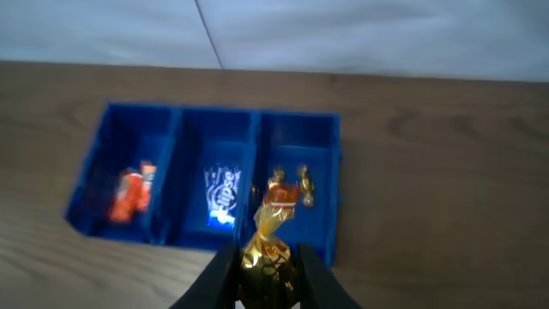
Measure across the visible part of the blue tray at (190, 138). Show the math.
Actual span ~ 17.2 cm
Edges: (198, 248), (214, 108)
Span in pixels = sqrt((214 - 198)**2 + (248 - 108)**2) = 141 px
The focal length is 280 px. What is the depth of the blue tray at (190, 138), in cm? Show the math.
Distance from the camera = focal length * actual span / span in pixels = 280 * 17.2 / 141 = 34.2 cm
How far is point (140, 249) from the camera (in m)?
0.37
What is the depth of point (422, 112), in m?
0.41
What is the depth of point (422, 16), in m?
0.32
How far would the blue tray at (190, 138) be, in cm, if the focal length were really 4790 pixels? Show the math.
Distance from the camera = focal length * actual span / span in pixels = 4790 * 17.2 / 141 = 584.3 cm
